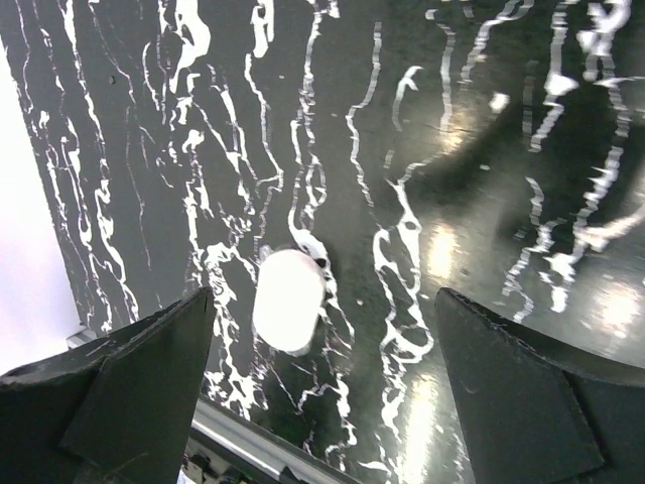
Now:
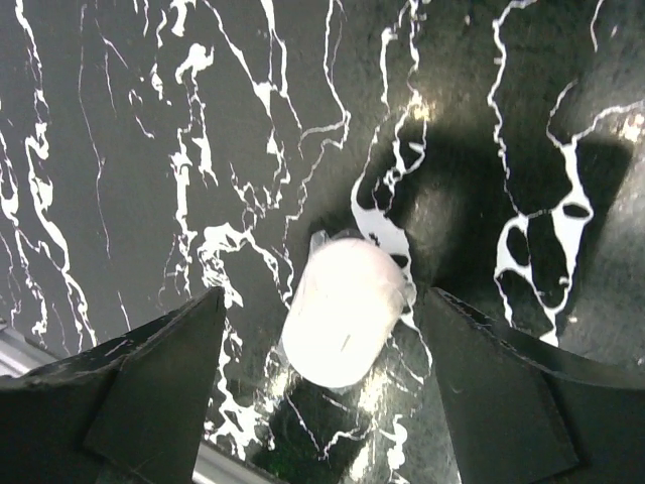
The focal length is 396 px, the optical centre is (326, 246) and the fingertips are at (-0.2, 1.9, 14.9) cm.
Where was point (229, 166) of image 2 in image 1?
[218, 205]
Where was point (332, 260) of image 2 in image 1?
[275, 264]
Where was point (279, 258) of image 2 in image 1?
[254, 265]
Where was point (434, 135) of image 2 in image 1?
[329, 182]
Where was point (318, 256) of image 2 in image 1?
[267, 261]
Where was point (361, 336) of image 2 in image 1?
[300, 314]
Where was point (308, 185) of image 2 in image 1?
[265, 215]
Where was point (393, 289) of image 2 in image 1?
[315, 282]
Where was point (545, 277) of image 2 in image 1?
[404, 269]
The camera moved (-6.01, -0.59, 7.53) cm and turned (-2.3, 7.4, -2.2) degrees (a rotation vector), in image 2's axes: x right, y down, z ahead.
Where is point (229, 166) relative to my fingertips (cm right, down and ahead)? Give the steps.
Same point in image 1: (218, 205)
Lens distortion: small
With the camera's turn undone = (218, 205) rotated by (2.3, -7.4, 2.2) degrees = (162, 181)
Disparity in x = 162 − 229 = -67 px
Pixels from centre = 162 − 326 = -164 px
Depth = (focal length × move right − pixels from centre × move ahead) / disparity = (396 × (-6.01) − (-164) × 7.53) / (-67) = (-2379.96 − (-1234.92)) / (-67) = -1145.04 / (-67) = 17.1 cm
Right of the camera = (x − centre x) × depth / focal length = (229 − 326) × 17.1 / 396 = -4.2 cm
Down from the camera = (y − centre y) × depth / focal length = (166 − 246) × 17.1 / 396 = -3.5 cm
From the fingertips = (right, down, depth) − fingertips = (-4.2, -3.5, 17.1) − (-0.2, 1.9, 14.9) = (-4.0, -5.4, 2.2) cm
Would the fingertips close on that exact spot? no
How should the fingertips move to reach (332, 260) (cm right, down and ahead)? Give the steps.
Same point in image 1: (275, 264)
Lens distortion: small
With the camera's turn undone = (275, 264) rotated by (2.3, -7.4, 2.2) degrees = (222, 245)
Disparity in x = 222 − 332 = -110 px
Pixels from centre = 222 − 326 = -104 px
Depth = (focal length × move right − pixels from centre × move ahead) / disparity = (396 × (-6.01) − (-104) × 7.53) / (-110) = (-2379.96 − (-783.12)) / (-110) = -1596.84 / (-110) = 14.5 cm
Right of the camera = (x − centre x) × depth / focal length = (332 − 326) × 14.5 / 396 = 0.2 cm
Down from the camera = (y − centre y) × depth / focal length = (260 − 246) × 14.5 / 396 = 0.5 cm
From the fingertips = (right, down, depth) − fingertips = (0.2, 0.5, 14.5) − (-0.2, 1.9, 14.9) = (0.4, -1.4, -0.4) cm
Would the fingertips close on that exact spot? maybe
